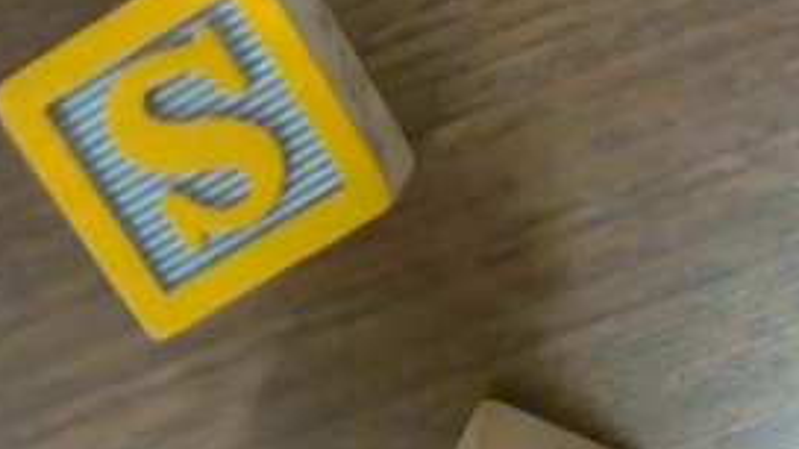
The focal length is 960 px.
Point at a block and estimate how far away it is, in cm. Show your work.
Location: (198, 124)
Edge pixels: (126, 5), (290, 266)
Size in the image = sqrt((290 - 126)^2 + (266 - 5)^2) = 308 px
Actual size ≈ 3.0 cm
Depth = focal length * actual size / size in the image = 960 * 3.0 / 308 = 9.4 cm
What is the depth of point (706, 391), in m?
0.134
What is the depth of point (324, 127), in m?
0.096
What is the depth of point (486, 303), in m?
0.131
